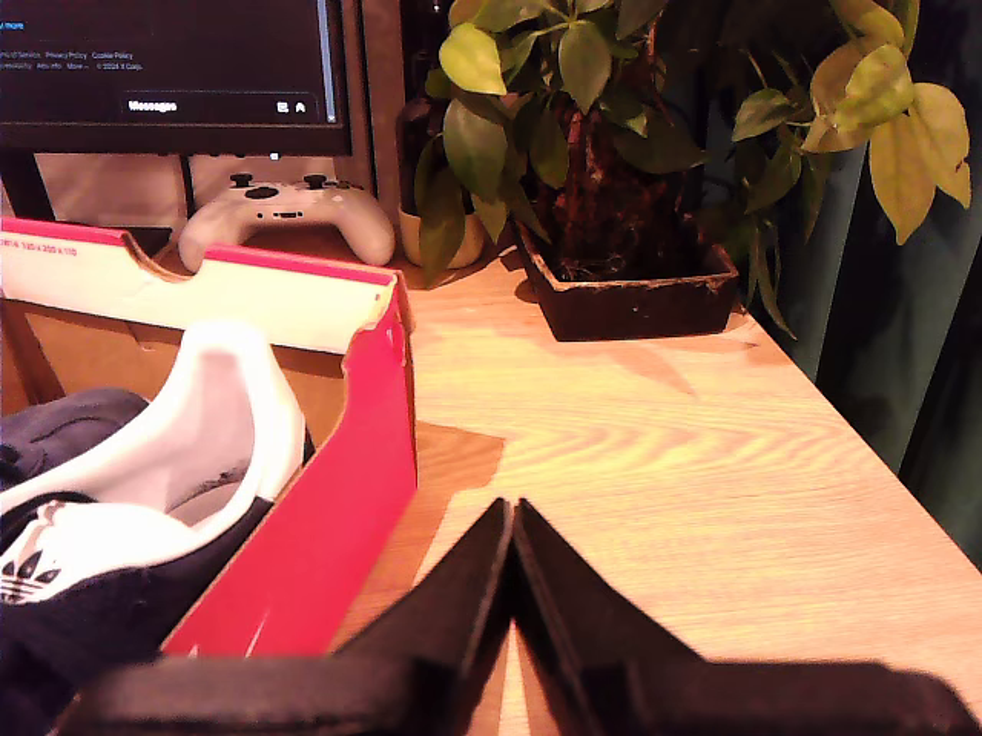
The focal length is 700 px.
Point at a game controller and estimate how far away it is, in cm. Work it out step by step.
Pixel: (250, 207)
Endpoints: (188, 223), (386, 216)
Apparent span = √((386 - 188)² + (223 - 216)²) = 198 px
True span ≈ 14.5 cm
Depth = focal length × true span / apparent span = 700 × 14.5 / 198 = 51.3 cm
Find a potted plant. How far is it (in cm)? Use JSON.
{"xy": [588, 106], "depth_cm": 35.4}
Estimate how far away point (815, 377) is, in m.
0.613
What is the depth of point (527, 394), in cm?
39.4
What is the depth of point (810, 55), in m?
0.365
